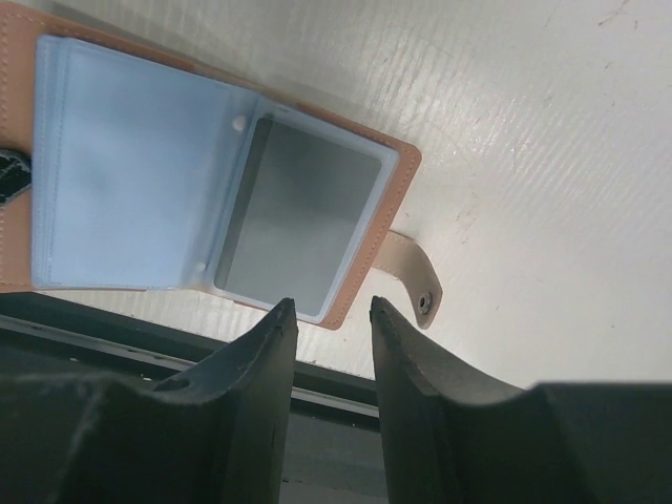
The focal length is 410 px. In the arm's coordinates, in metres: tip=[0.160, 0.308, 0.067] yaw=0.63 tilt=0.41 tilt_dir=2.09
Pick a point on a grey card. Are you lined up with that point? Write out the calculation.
Grey card: at (299, 216)
Spot straight below the gripper: (329, 243)
Error right in the image ~ -0.014 m
Error up in the image ~ 0.015 m
Image right, in the arm's axes = (cos(yaw), sin(yaw)) = (cos(0.63), sin(0.63)) = (0.808, 0.589)
Image up, in the arm's axes = (-sin(yaw), cos(yaw)) = (-0.589, 0.808)
Move = error right * image right + error up * image up = -0.014 * (0.808, 0.589) + 0.015 * (-0.589, 0.808) = (-0.020, 0.004) m
Goal = tip + move = (0.160, 0.308) + (-0.020, 0.004) = (0.140, 0.312) m
Distance to move = sqrt((-0.020)**2 + 0.004**2) = 0.02040 m
Lined up (within 0.02 m)? 0.02040 >= 0.02, so no
